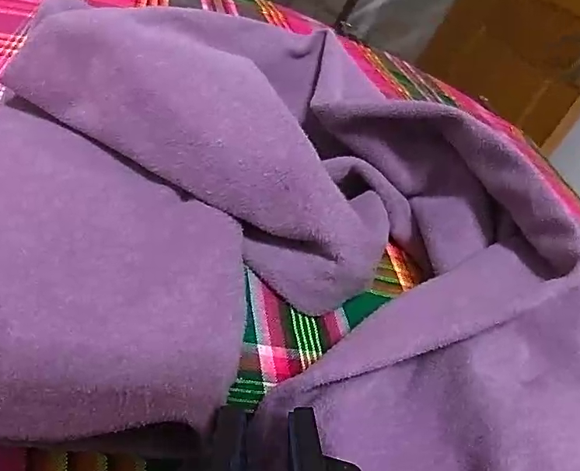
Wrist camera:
**Question:** 50 cm — is the spot at (384, 265) closer than that to the camera?
A. Yes
B. No
**Answer:** A

**Question:** 60 cm — is the spot at (493, 98) closer than that to the camera?
A. Yes
B. No
**Answer:** B

**Question:** 6.4 cm — is the spot at (474, 455) closer than that to the camera?
A. Yes
B. No
**Answer:** B

**Question:** 40 cm — is the spot at (329, 39) closer than that to the camera?
A. Yes
B. No
**Answer:** A

